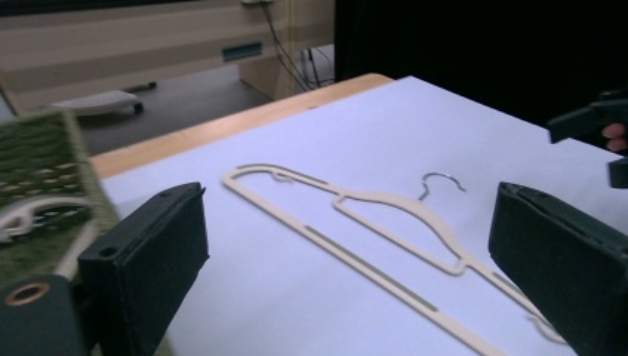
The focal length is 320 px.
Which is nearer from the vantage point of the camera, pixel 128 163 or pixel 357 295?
pixel 357 295

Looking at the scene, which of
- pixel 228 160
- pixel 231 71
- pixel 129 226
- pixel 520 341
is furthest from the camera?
pixel 231 71

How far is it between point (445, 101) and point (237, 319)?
0.542 metres

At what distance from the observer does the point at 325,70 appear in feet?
6.675

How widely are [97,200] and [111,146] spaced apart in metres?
1.558

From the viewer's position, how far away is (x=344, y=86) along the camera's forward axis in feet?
2.311

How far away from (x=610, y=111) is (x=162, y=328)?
0.388m

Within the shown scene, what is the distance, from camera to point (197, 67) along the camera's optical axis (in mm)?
1452

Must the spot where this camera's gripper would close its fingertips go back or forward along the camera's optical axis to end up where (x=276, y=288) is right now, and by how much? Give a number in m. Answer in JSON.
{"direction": "forward", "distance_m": 0.174}

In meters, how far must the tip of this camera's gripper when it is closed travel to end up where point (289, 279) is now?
0.204

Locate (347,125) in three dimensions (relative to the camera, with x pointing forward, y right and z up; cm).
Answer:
(52.7, 5.4, 8.6)

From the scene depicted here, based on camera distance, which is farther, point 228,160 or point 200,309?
point 228,160

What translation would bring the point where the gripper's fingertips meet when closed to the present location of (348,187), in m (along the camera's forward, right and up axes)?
(0.289, 0.033, -0.004)

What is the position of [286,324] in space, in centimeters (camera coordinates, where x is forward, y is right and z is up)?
(26.2, -2.3, -11.9)

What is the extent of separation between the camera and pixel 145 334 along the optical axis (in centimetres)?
6.5

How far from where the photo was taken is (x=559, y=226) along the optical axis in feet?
0.229

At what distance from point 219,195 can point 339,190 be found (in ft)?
0.473

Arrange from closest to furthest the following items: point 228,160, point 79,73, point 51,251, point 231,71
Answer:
point 51,251
point 228,160
point 79,73
point 231,71

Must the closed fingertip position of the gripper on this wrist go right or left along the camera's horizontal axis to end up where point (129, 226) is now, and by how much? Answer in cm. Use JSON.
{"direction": "left", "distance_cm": 5.0}

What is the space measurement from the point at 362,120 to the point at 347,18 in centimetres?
109.8

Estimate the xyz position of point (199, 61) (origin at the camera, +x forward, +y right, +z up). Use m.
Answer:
(1.445, -0.521, 0.526)

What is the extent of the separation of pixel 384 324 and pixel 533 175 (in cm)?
32.3

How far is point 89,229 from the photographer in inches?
12.32

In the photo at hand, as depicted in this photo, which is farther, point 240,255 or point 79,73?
point 79,73

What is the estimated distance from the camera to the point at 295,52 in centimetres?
174.7

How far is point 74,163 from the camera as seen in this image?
31.4 cm

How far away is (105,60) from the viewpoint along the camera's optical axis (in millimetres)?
1218
